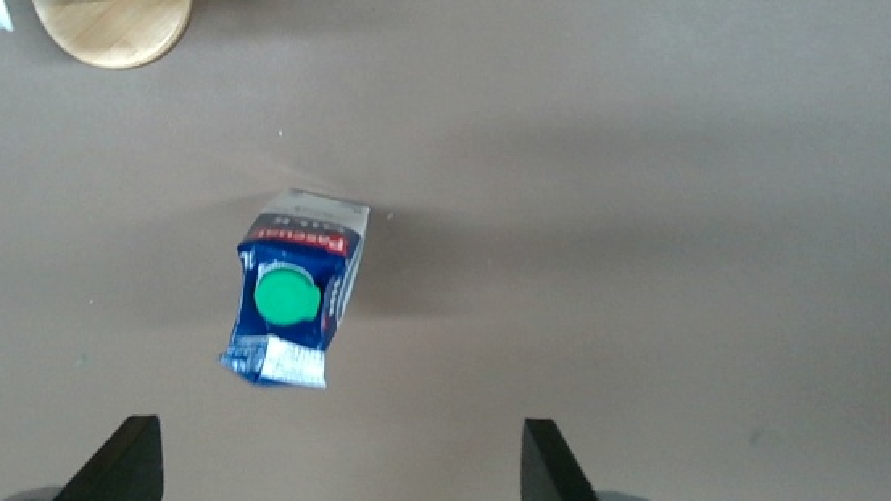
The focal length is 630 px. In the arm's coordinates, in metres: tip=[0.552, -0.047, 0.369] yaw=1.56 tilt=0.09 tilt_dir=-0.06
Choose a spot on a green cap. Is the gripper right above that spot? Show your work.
Green cap: at (287, 298)
Where the gripper would land: (370, 217)
Error right in the picture ≈ -0.042 m
Error up in the picture ≈ -0.011 m
Picture right, in the arm's axes = (cos(yaw), sin(yaw)) = (cos(1.56), sin(1.56)) = (0.011, 1.000)
Picture up, in the arm's axes = (-sin(yaw), cos(yaw)) = (-1.000, 0.011)
Move = error right × picture right + error up × picture up = -0.042 × (0.011, 1.000) + (-0.011) × (-1.000, 0.011) = (0.011, -0.042) m
Target = tip + move = (0.552, -0.047) + (0.011, -0.042) = (0.563, -0.089) m
Distance to move = √(0.011² + (-0.042)²) = 0.043 m
Lined up (within 0.02 m)? 0.043 ≥ 0.02, so no
